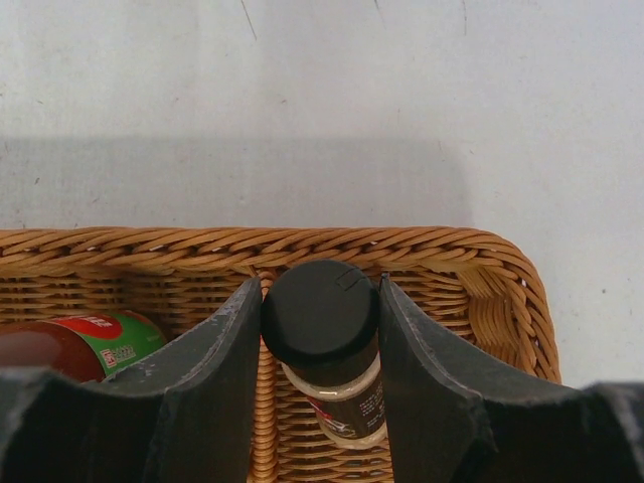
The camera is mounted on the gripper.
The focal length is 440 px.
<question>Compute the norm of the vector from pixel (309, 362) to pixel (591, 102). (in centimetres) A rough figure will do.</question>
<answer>25</answer>
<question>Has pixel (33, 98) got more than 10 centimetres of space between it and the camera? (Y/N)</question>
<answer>Y</answer>
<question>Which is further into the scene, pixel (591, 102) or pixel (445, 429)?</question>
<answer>pixel (591, 102)</answer>
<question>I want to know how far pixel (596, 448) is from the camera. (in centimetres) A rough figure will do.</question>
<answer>4</answer>
